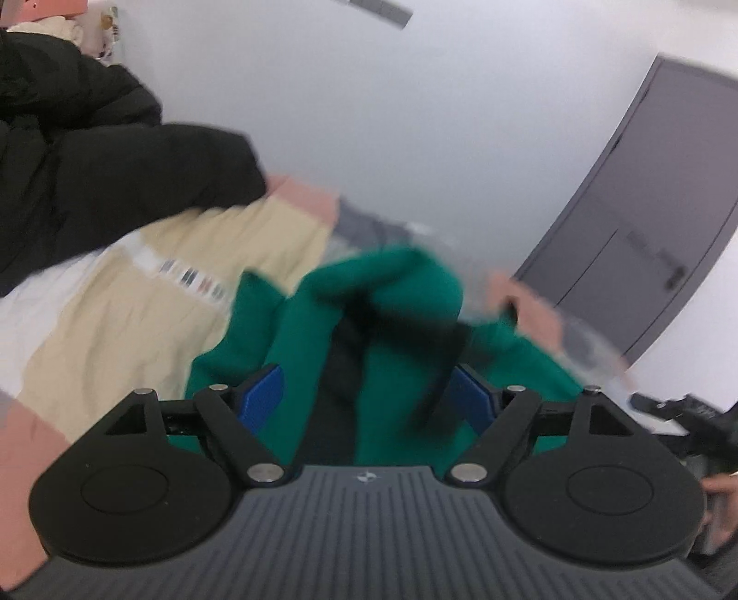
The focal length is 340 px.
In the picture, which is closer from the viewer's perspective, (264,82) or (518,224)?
(264,82)

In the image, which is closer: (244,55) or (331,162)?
(244,55)

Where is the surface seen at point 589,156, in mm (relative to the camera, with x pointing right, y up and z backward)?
(1194, 769, -1500)

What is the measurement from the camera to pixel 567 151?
4.882ft

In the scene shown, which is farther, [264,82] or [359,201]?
[359,201]

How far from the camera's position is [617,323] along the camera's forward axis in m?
1.21

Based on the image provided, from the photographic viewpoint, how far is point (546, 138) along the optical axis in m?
1.45

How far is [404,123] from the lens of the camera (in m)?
1.40

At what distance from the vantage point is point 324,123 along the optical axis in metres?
1.37

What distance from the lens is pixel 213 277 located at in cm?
34.8

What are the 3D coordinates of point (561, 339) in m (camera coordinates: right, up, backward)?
(0.411, -0.093, -0.664)

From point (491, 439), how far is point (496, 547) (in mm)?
28

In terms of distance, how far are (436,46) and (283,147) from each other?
0.82m

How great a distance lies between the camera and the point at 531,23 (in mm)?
1062

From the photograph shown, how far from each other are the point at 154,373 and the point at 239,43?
1456mm

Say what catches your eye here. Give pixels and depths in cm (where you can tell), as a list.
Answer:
- door [646, 231]: 115.7 cm
- patchwork quilt [139, 305]: 27.5 cm
- dark jacket [92, 185]: 27.7 cm
- garment [397, 314]

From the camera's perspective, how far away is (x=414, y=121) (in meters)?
1.39

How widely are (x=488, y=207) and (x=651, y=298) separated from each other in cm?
94.4
